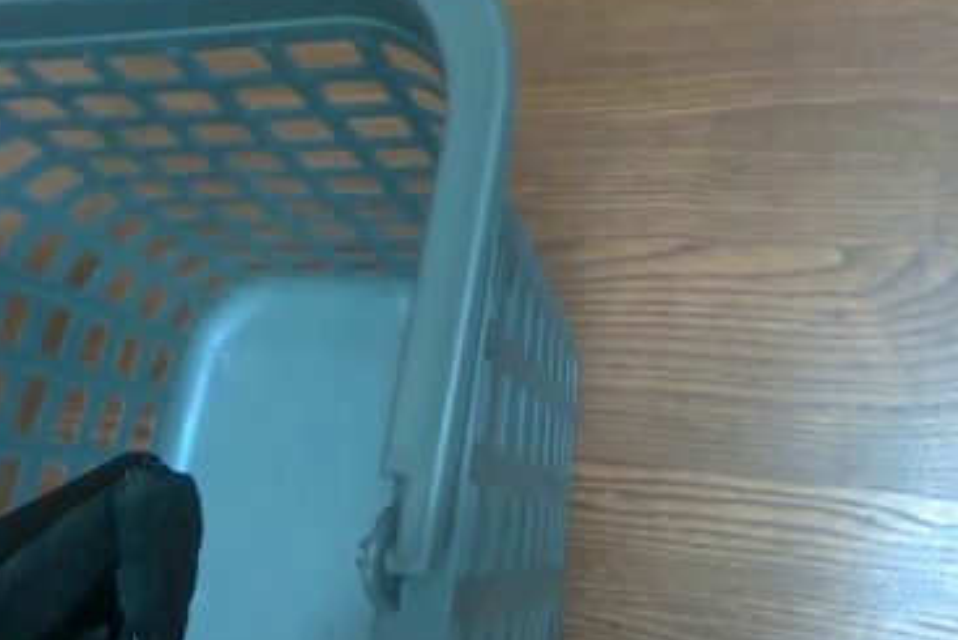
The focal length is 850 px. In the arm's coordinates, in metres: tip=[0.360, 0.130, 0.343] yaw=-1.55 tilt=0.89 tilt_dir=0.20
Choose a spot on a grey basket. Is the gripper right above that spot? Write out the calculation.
Grey basket: pixel (110, 147)
Spot straight below the gripper: (738, 565)
Error right in the image ≈ -0.243 m
Error up in the image ≈ 0.159 m
Image right, in the arm's axes = (cos(yaw), sin(yaw)) = (cos(-1.55), sin(-1.55)) = (0.021, -1.000)
Image up, in the arm's axes = (-sin(yaw), cos(yaw)) = (1.000, 0.021)
Move = error right * image right + error up * image up = -0.243 * (0.021, -1.000) + 0.159 * (1.000, 0.021) = (0.154, 0.246) m
New position = tip + move = (0.360, 0.130) + (0.154, 0.246) = (0.514, 0.376) m
Distance to move = sqrt(0.154^2 + 0.246^2) = 0.290 m
Lined up (within 0.02 m)? 0.290 >= 0.02, so no
